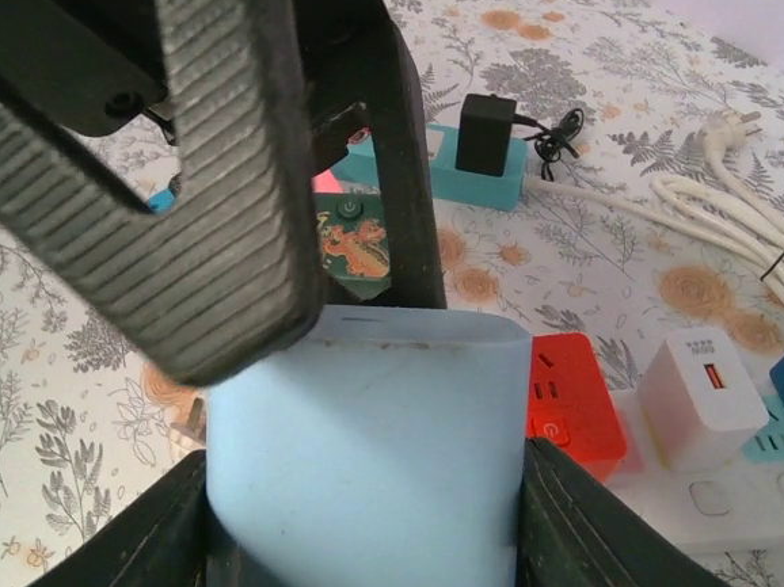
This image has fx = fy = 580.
Operator: The red cube socket lands on which side, left or right, if the image is flipped side-to-side?
Robot: Left.
Operator: Suppose wrapping paper unrolled sideways across the frame reached the red cube socket first and the white adapter second. Which edge, left or right, did it start at?
Robot: Left.
Operator: If one arm comes in from the left edge of the photo and another from the right, which arm is farther from the white adapter, left or right?
Robot: Left.
